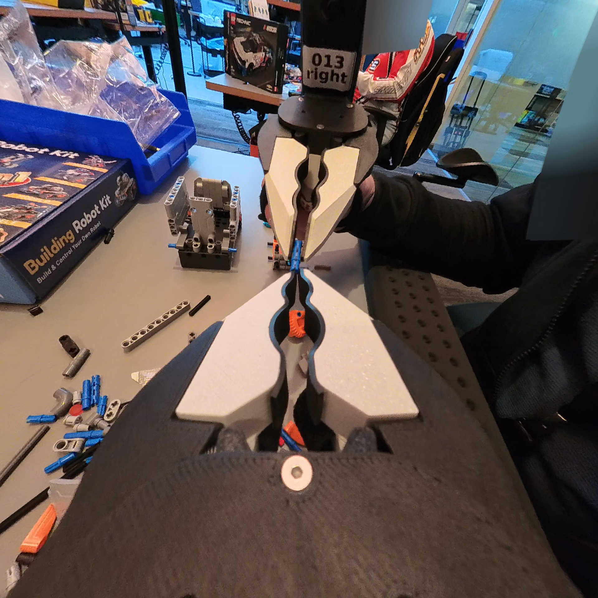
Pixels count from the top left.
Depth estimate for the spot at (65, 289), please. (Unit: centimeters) I'd say 26.0 cm.
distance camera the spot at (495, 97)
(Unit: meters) I'd estimate 3.161 m.
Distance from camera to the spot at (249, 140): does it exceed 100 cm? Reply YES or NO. YES
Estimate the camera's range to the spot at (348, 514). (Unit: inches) Estimated at 1.7 in.
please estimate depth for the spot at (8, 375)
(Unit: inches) That's 7.8 in.
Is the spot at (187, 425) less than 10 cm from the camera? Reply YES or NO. YES
